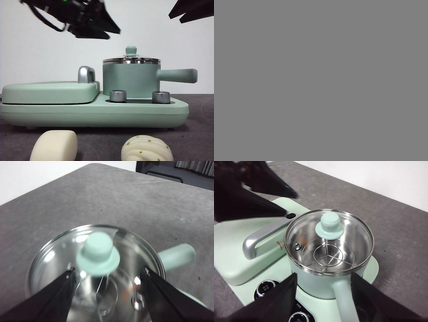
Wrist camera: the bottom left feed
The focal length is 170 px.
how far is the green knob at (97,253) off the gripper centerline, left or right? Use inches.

left 0.5in

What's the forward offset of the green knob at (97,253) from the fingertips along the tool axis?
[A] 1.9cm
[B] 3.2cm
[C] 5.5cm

C

